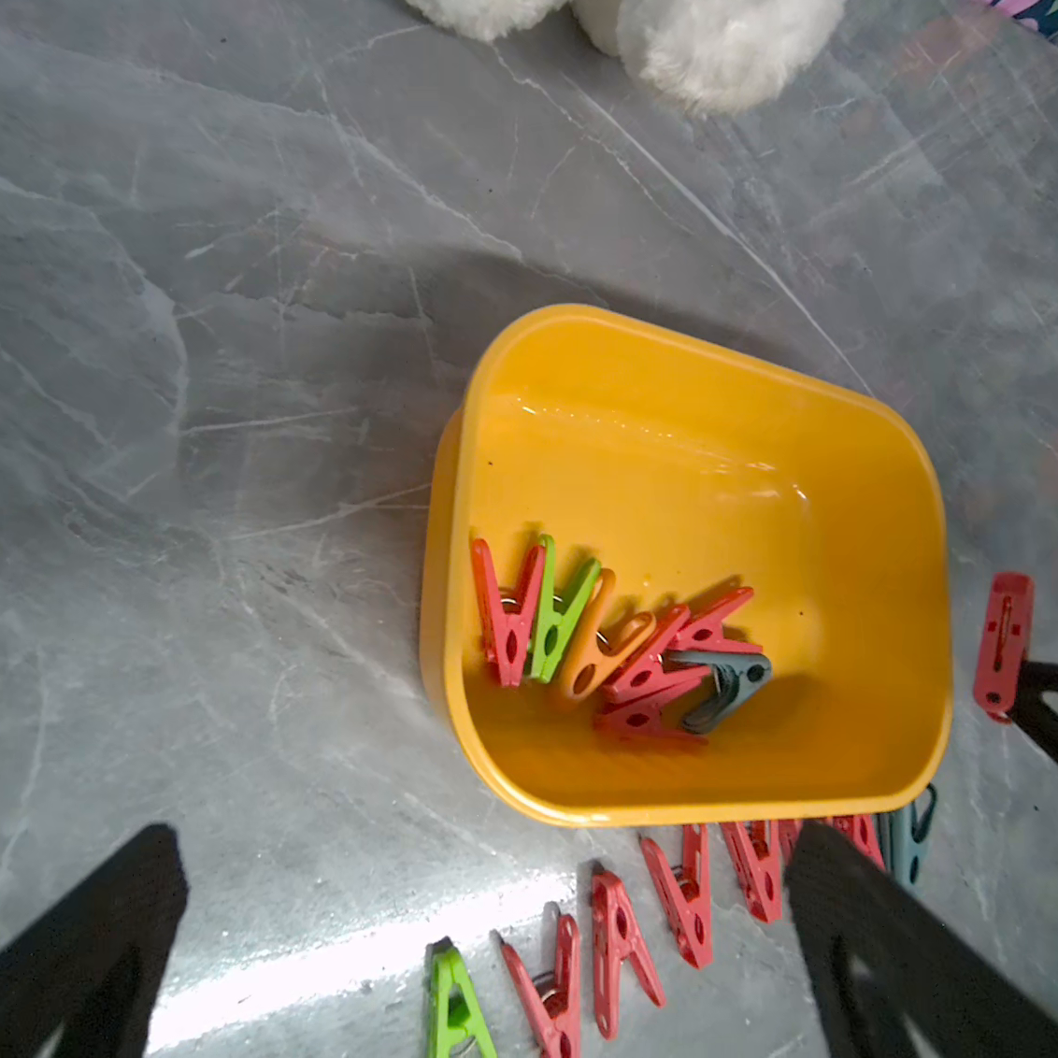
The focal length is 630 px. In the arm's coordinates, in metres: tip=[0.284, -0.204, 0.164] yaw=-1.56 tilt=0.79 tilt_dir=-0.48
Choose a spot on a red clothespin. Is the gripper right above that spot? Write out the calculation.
Red clothespin: pixel (680, 888)
Spot straight below the gripper: (323, 731)
Offset right in the picture ≈ 0.160 m
Offset up in the picture ≈ -0.072 m
Picture right, in the arm's axes = (cos(yaw), sin(yaw)) = (cos(-1.56), sin(-1.56)) = (0.011, -1.000)
Picture up, in the arm's axes = (-sin(yaw), cos(yaw)) = (1.000, 0.011)
Move = offset right × picture right + offset up × picture up = 0.160 × (0.011, -1.000) + (-0.072) × (1.000, 0.011) = (-0.070, -0.161) m
Target = tip + move = (0.284, -0.204) + (-0.070, -0.161) = (0.214, -0.365) m
Distance to move = √((-0.070)² + (-0.161)²) = 0.176 m
Lined up (within 0.02 m)? 0.176 ≥ 0.02, so no
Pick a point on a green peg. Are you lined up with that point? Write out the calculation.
Green peg: pixel (556, 623)
Spot straight below the gripper: (323, 731)
Offset right in the picture ≈ 0.089 m
Offset up in the picture ≈ 0.036 m
Picture right, in the arm's axes = (cos(yaw), sin(yaw)) = (cos(-1.56), sin(-1.56)) = (0.011, -1.000)
Picture up, in the arm's axes = (-sin(yaw), cos(yaw)) = (1.000, 0.011)
Move = offset right × picture right + offset up × picture up = 0.089 × (0.011, -1.000) + 0.036 × (1.000, 0.011) = (0.037, -0.089) m
Target = tip + move = (0.284, -0.204) + (0.037, -0.089) = (0.321, -0.293) m
Distance to move = √(0.037² + (-0.089)²) = 0.096 m
Lined up (within 0.02 m)? 0.096 ≥ 0.02, so no
